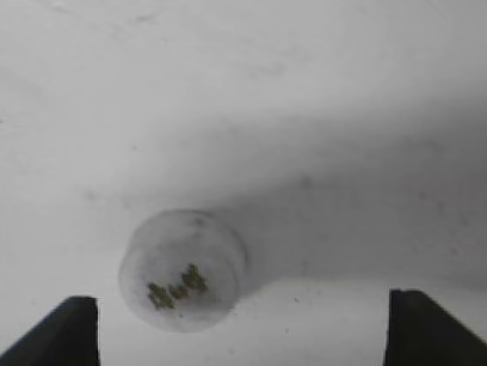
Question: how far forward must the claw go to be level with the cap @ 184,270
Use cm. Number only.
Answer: 3.4

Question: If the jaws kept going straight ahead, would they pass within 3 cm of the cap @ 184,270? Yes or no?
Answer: Yes.

